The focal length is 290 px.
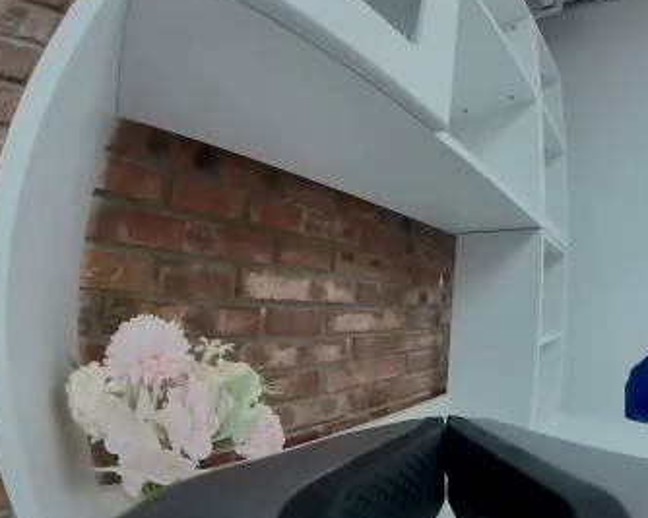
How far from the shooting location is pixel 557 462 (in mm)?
51

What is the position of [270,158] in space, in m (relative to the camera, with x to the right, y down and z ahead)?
(-0.080, -0.142, 0.433)

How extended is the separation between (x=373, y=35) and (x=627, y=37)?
1.531 metres

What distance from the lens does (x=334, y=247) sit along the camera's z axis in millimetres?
597

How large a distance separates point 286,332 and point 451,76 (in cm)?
46.7

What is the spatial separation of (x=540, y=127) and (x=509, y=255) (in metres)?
0.322

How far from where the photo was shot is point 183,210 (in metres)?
0.453

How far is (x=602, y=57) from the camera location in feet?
2.431

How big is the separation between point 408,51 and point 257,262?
38.4cm

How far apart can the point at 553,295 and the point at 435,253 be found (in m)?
0.381

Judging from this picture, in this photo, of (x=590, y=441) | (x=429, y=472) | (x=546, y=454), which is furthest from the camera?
(x=590, y=441)

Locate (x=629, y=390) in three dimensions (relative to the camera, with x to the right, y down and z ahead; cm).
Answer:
(27.0, 12.9, 15.6)

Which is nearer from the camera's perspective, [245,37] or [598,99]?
[245,37]

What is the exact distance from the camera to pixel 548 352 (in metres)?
0.646

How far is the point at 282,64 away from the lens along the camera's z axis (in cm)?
23.4

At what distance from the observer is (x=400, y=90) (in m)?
0.236

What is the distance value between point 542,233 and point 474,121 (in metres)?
0.361

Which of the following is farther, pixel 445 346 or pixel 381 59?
pixel 445 346

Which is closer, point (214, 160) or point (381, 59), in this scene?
point (381, 59)

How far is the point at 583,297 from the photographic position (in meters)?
0.615

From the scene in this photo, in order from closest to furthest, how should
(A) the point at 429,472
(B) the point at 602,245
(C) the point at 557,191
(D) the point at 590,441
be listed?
(A) the point at 429,472 → (D) the point at 590,441 → (B) the point at 602,245 → (C) the point at 557,191

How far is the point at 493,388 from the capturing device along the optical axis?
0.546 metres

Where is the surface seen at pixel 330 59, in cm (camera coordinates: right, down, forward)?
(-0.5, -15.7, 21.6)
